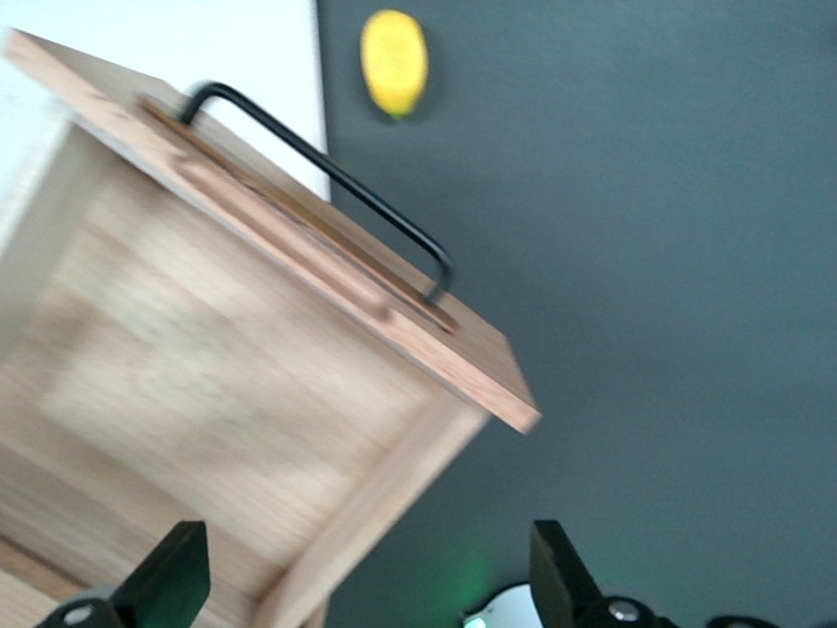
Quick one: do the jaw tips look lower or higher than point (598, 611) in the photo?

In the photo, the jaw tips appear higher than point (598, 611).

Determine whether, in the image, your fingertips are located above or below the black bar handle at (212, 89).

In the image, the fingertips are below the black bar handle at (212, 89).

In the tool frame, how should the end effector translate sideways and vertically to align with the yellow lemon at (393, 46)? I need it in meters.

The alignment correction needed for the yellow lemon at (393, 46) in the gripper's own frame is 0.004 m right and 0.263 m up.

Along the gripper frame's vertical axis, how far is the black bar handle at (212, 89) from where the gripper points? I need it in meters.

For the arm to point straight at the black bar handle at (212, 89), its up/down shift in the gripper's frame is 0.167 m up.

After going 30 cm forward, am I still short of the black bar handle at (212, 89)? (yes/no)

no

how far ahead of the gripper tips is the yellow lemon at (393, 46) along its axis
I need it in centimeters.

About 34.4 cm, forward only.

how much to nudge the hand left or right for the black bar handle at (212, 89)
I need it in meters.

For the black bar handle at (212, 89): 0.087 m left.

